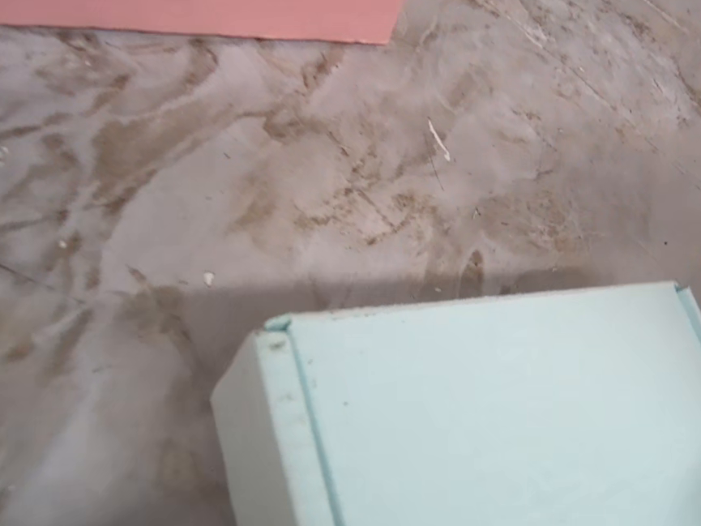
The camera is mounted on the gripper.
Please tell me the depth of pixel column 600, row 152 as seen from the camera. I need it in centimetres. Approximately 26.5 centimeters.
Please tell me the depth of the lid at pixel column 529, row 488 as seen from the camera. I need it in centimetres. Approximately 11.0 centimeters.
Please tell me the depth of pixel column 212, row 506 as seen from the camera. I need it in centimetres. Approximately 13.5 centimeters.
